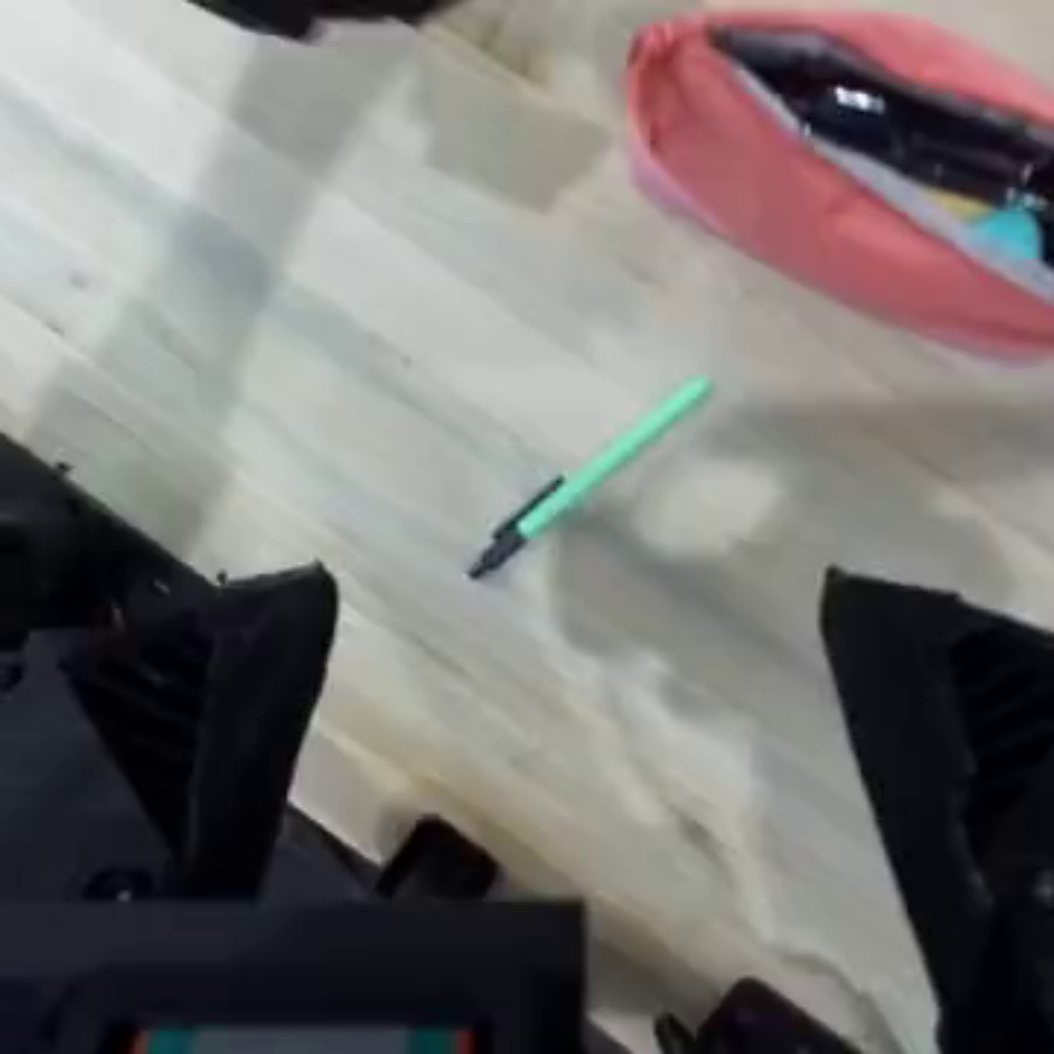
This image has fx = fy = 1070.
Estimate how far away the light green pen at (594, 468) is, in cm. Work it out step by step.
Physical size ≈ 14.3 cm
Edge pixels: (469, 569), (706, 379)
Apparent size = √((706 - 469)² + (569 - 379)²) = 304 px
Distance = focal length · physical size / apparent size = 1070 · 14.3 / 304 = 50.3 cm
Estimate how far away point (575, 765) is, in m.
0.521
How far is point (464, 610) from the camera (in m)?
0.522
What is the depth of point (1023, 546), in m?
0.480
